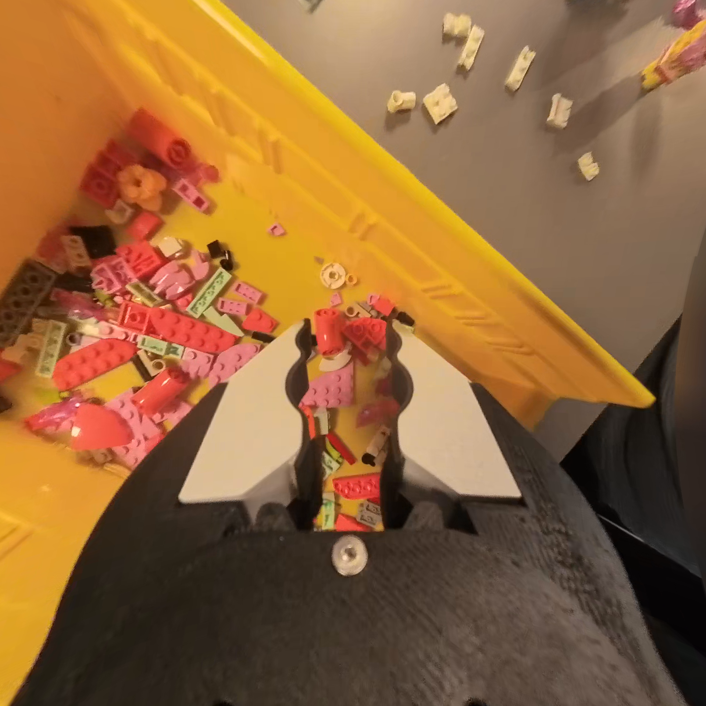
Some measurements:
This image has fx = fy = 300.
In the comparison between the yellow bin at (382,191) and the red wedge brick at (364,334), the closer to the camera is the yellow bin.
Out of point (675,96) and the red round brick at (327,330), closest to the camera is the red round brick at (327,330).
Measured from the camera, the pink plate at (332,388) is 19 cm away.
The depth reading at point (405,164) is 19 cm.
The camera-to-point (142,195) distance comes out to 15 cm.
